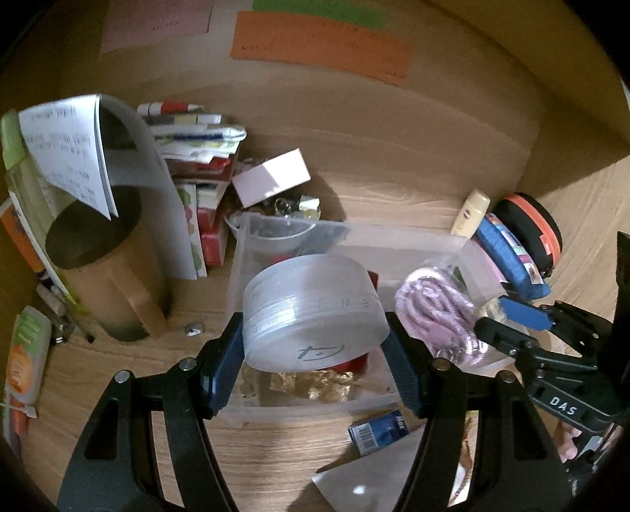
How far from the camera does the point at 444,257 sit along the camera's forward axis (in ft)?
0.840

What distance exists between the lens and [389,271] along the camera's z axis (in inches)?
10.76

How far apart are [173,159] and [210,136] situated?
0.043 metres

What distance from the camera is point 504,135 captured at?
0.275m

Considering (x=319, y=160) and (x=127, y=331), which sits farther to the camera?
(x=319, y=160)

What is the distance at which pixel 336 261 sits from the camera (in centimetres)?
9.5

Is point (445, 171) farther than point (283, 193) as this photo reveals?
Yes

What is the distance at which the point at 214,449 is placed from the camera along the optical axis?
123 mm

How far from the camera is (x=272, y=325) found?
0.082 meters

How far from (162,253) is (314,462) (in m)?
0.228

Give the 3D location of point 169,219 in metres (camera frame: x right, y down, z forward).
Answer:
(-0.126, -0.031, 0.182)

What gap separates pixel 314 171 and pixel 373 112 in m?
0.108

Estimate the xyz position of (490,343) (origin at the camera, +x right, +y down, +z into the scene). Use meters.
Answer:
(0.125, 0.063, 0.131)

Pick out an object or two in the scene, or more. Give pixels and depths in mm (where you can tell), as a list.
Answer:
- brown mug (102,284)
- clear plastic container (393,240)
- blue barcode box (378,431): 147 mm
- frosted round jar (310,311): 81 mm

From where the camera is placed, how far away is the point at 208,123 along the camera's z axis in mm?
184

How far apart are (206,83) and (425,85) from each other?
263 mm

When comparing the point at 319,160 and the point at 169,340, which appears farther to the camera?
the point at 319,160

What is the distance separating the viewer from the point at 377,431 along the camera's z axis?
14.7 cm
